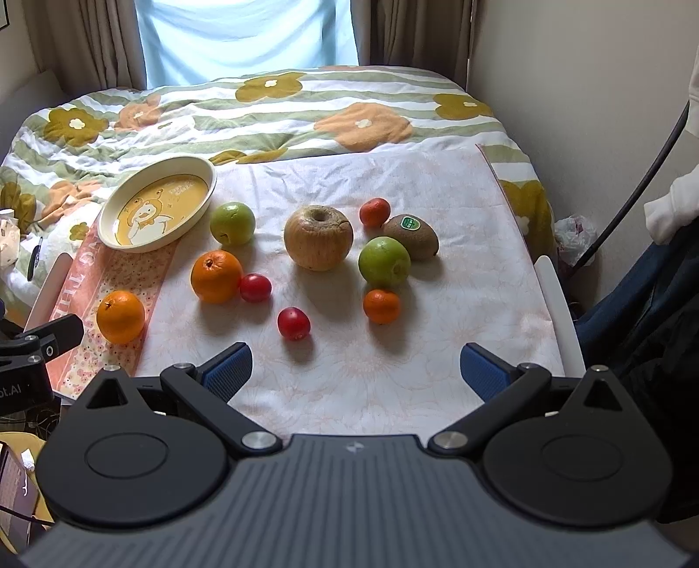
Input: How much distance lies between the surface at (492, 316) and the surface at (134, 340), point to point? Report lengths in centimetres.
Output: It's about 39.8 centimetres.
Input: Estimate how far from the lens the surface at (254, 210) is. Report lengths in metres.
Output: Depth: 0.422 metres.
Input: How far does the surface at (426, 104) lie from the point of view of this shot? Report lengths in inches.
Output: It's 40.1 inches away.
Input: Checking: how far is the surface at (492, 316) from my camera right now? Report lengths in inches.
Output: I'd estimate 12.7 inches.
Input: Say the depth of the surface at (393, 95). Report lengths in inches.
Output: Somewhere near 41.4 inches.
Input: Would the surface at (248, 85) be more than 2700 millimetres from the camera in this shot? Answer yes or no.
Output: no
